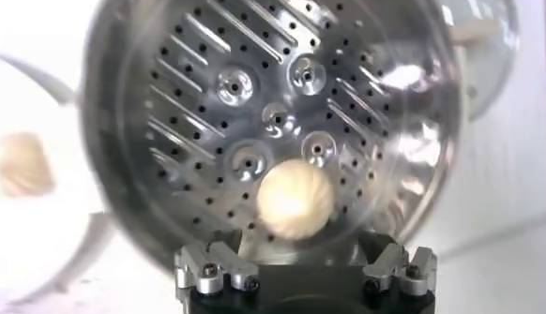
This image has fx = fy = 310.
- Checking: how far is the spot at pixel (179, 72) from the tray @ (265, 84)?
- 79 mm.
- How far apart, point to point, are the spot at pixel (192, 11) and the baozi @ (295, 200)?
- 187 mm.
- Estimate how far from the lens the tray @ (265, 84) is.
- 302 mm.
